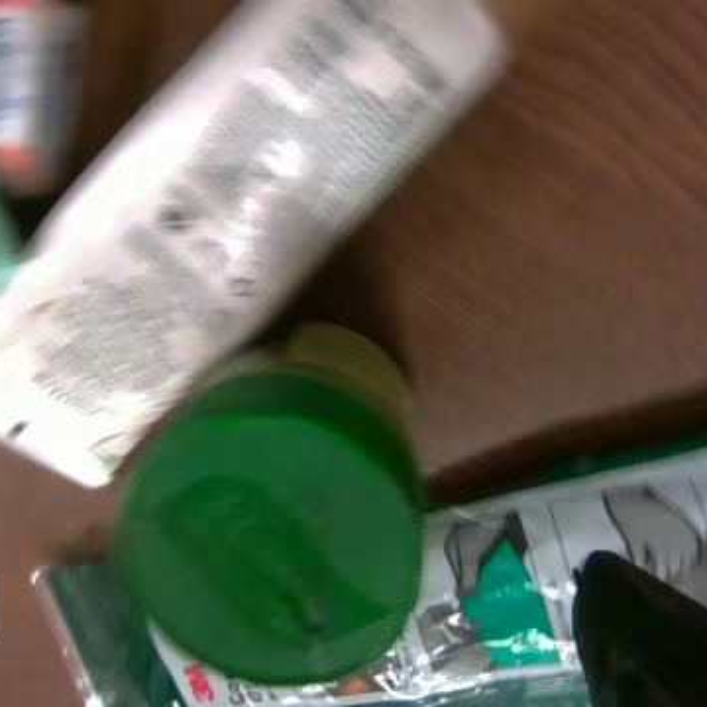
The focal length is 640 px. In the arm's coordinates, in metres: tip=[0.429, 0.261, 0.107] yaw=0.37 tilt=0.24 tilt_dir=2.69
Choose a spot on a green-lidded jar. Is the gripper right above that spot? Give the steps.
Green-lidded jar: at (268, 548)
Going straight down, the gripper lands at: (293, 488)
Gap right in the picture ≈ -0.005 m
Gap up in the picture ≈ -0.014 m
Picture right, in the arm's axes = (cos(yaw), sin(yaw)) = (cos(0.37), sin(0.37)) = (0.932, 0.362)
Picture up, in the arm's axes = (-sin(yaw), cos(yaw)) = (-0.362, 0.932)
Move = gap right × picture right + gap up × picture up = -0.005 × (0.932, 0.362) + (-0.014) × (-0.362, 0.932) = (0.000, -0.015) m
New position = tip + move = (0.429, 0.261) + (0.000, -0.015) = (0.429, 0.246) m
Length of the move = √(0.000² + (-0.015)²) = 0.015 m
Lined up (within 0.02 m)? 0.015 < 0.02, so yes
